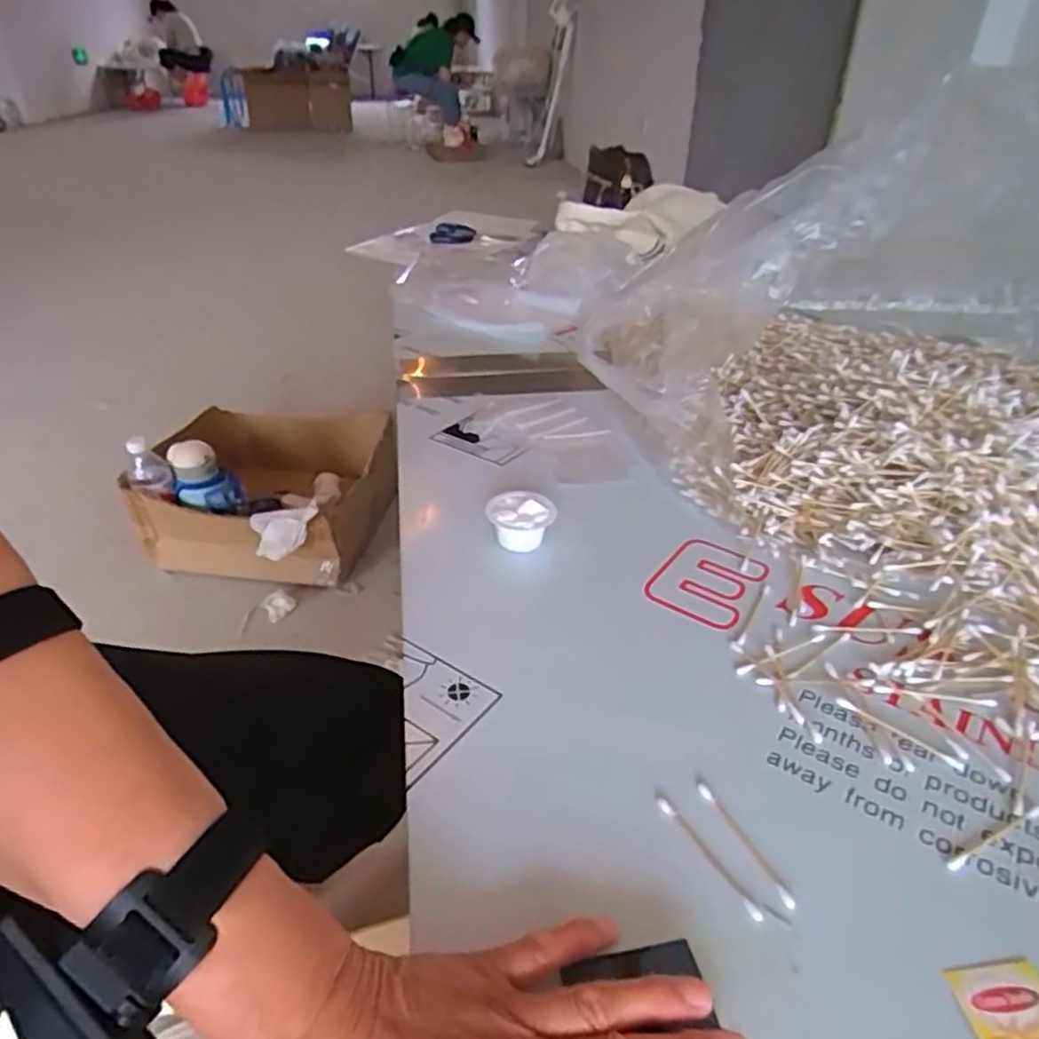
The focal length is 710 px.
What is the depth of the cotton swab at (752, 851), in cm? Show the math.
Opposite edges: (697, 778), (795, 908)
Actual span: about 8.2 cm
Apparent span = sqrt((795 - 697)^2 + (908 - 778)^2) = 163 px
Depth = focal length * actual span / apparent span = 710 * 8.2 / 163 = 35.7 cm
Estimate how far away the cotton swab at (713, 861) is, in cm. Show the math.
Opposite edges: (655, 796), (765, 917)
Actual span: about 8.1 cm
Apparent span = sqrt((765 - 655)^2 + (917 - 796)^2) = 164 px
Depth = focal length * actual span / apparent span = 710 * 8.1 / 164 = 35.1 cm
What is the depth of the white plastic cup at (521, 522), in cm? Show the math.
Opposite edges: (485, 513), (556, 513)
Actual span: about 5.7 cm
Apparent span = 556 - 485 = 71 px
Depth = focal length * actual span / apparent span = 710 * 5.7 / 71 = 57.0 cm
